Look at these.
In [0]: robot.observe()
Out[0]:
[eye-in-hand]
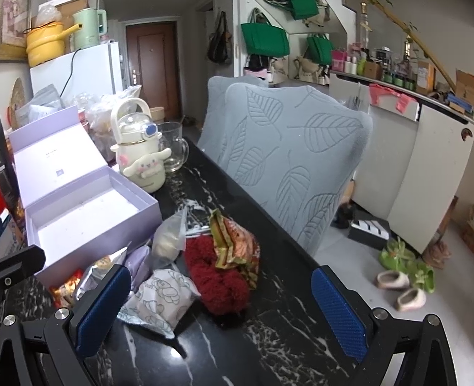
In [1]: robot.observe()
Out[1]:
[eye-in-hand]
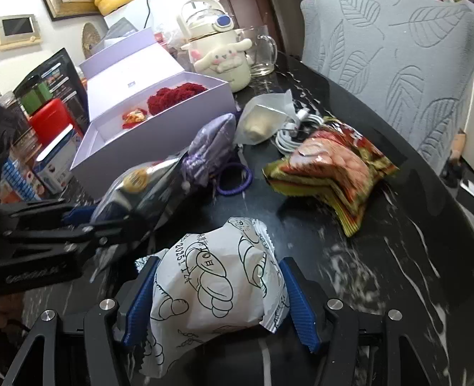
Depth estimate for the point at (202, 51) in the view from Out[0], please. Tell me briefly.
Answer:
2.71 m, roughly.
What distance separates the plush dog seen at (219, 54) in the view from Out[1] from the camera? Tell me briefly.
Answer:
Around 0.29 m.
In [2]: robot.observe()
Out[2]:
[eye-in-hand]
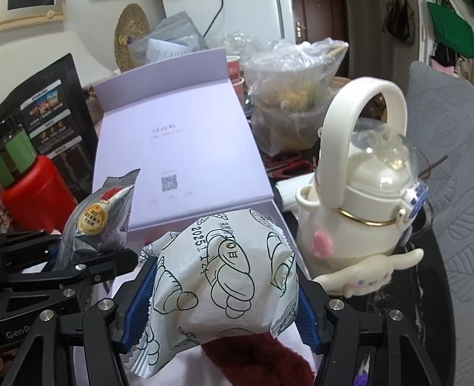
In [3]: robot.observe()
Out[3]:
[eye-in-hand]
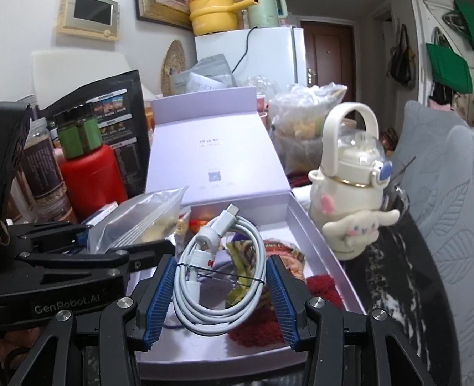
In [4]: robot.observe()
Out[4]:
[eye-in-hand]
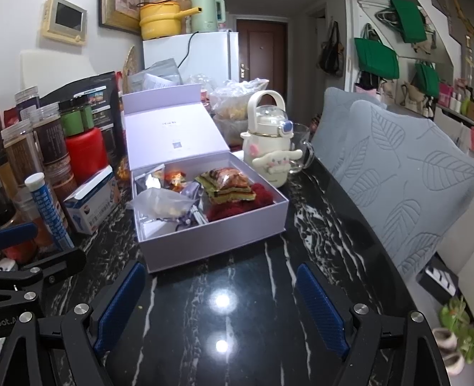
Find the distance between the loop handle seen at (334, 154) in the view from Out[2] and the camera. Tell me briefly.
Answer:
0.11 m from the camera.
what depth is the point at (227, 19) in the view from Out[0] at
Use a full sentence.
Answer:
The camera is 1.75 m from the point at (227, 19) in the view from Out[0].
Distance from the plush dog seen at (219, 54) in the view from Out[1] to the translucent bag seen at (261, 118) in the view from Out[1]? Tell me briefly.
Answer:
Roughly 0.18 m.
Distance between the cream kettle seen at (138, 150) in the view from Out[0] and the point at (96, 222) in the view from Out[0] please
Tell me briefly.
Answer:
Around 0.16 m, point to point.
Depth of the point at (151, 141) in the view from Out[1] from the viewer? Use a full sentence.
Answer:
The camera is 0.24 m from the point at (151, 141) in the view from Out[1].
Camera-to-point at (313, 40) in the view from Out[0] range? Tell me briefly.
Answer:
Maybe 1.84 m.
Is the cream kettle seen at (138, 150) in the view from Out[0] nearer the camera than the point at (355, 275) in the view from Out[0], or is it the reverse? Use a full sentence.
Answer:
The cream kettle seen at (138, 150) in the view from Out[0] sits closer.
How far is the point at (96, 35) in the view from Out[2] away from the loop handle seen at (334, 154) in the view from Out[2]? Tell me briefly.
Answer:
Roughly 0.75 m.
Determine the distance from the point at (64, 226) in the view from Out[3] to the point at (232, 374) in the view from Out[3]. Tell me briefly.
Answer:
Around 0.20 m, point to point.
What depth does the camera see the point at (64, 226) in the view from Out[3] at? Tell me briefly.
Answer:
Maybe 0.15 m.
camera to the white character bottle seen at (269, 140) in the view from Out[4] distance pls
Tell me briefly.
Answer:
It's about 0.39 m away.
